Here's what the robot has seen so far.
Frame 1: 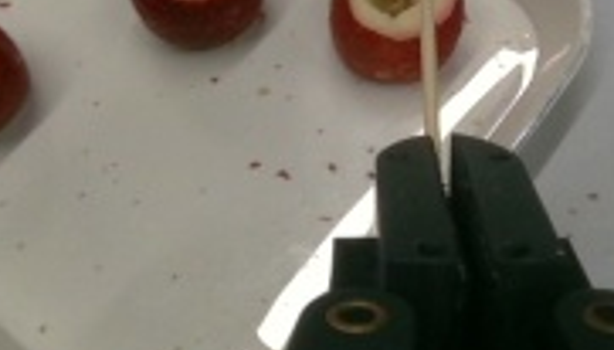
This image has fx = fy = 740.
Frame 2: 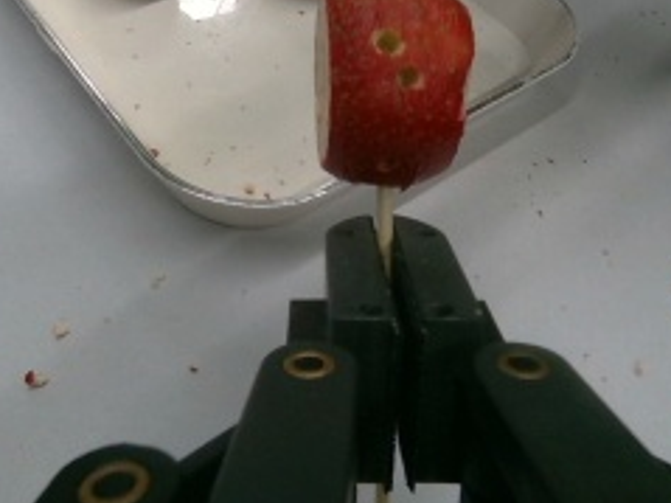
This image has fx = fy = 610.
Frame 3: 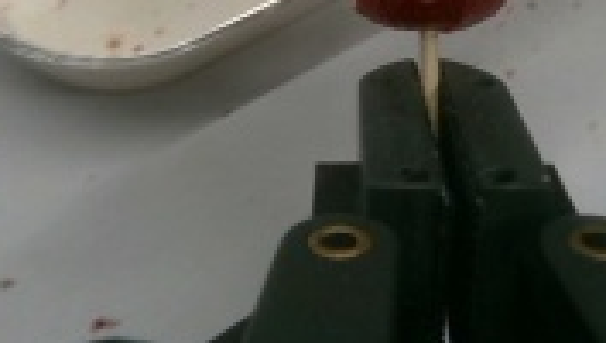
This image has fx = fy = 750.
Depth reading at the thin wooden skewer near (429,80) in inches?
3.8 inches.
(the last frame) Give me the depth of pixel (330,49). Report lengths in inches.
6.0 inches.
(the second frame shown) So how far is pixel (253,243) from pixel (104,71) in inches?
2.7 inches.
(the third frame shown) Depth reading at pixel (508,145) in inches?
3.2 inches.
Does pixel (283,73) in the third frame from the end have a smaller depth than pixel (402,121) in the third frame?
No.
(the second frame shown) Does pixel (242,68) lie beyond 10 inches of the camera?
No.
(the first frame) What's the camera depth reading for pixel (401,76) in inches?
6.5 inches.
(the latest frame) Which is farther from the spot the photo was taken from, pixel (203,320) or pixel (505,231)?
Pixel (203,320).
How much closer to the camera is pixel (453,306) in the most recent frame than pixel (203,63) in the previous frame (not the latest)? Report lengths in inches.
3.6 inches.
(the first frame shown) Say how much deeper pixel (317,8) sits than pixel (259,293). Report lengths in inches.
1.1 inches.
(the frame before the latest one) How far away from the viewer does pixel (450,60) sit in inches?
2.8 inches.
